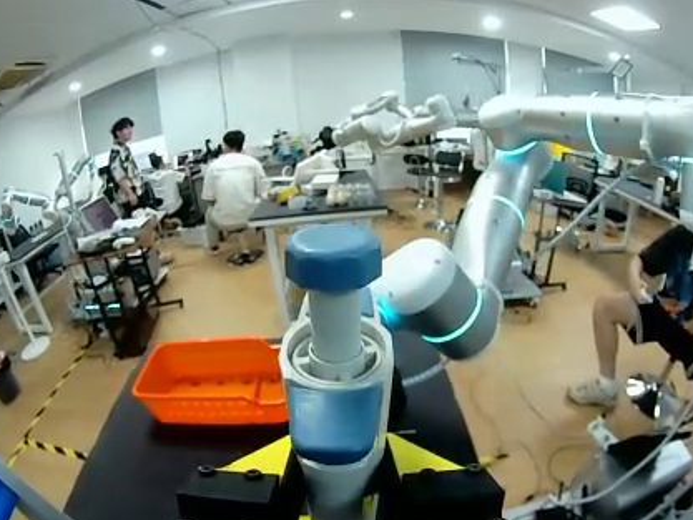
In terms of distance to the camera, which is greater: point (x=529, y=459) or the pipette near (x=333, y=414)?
Point (x=529, y=459)

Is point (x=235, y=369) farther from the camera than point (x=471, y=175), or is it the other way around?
Point (x=471, y=175)

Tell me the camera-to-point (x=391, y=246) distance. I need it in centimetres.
328 centimeters

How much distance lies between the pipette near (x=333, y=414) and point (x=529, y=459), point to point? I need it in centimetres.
151 centimeters

